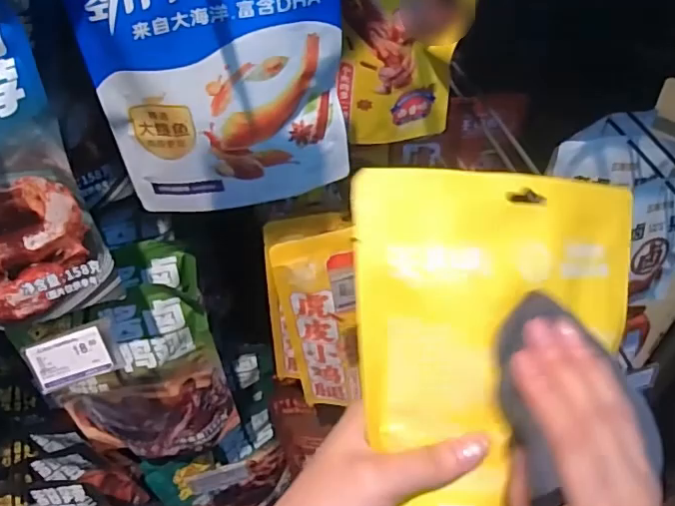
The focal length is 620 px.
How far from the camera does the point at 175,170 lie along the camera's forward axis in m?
0.458

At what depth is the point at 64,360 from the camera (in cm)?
44.0

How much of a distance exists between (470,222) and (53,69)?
373 millimetres

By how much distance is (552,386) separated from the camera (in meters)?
0.256

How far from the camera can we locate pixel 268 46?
389 millimetres

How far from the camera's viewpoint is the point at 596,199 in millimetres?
310

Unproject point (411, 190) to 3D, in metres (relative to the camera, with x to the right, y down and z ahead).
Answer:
(0.033, -0.028, 0.275)

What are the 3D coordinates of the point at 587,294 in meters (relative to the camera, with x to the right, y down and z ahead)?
(0.131, 0.019, 0.305)

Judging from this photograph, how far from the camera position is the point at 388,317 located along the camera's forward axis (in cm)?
27.6

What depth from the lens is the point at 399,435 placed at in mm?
292

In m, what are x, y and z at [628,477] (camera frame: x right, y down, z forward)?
(0.131, 0.097, 0.239)

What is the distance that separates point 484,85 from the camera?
2.224ft

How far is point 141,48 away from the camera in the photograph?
37.6cm
